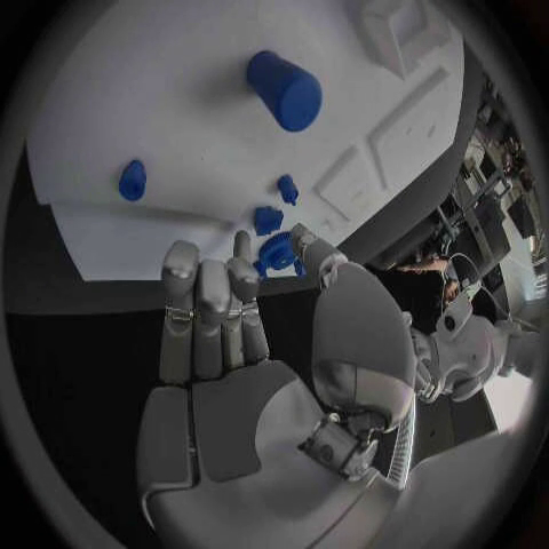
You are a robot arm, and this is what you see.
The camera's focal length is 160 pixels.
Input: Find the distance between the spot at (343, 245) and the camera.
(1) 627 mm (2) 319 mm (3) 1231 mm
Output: 2
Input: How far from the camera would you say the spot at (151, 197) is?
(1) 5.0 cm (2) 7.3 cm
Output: 2
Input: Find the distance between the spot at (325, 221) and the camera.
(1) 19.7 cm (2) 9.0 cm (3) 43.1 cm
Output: 1
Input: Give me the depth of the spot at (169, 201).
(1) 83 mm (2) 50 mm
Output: 1
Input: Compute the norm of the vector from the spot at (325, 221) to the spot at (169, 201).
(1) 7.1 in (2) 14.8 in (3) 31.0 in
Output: 1
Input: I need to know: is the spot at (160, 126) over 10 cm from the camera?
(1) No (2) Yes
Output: 1
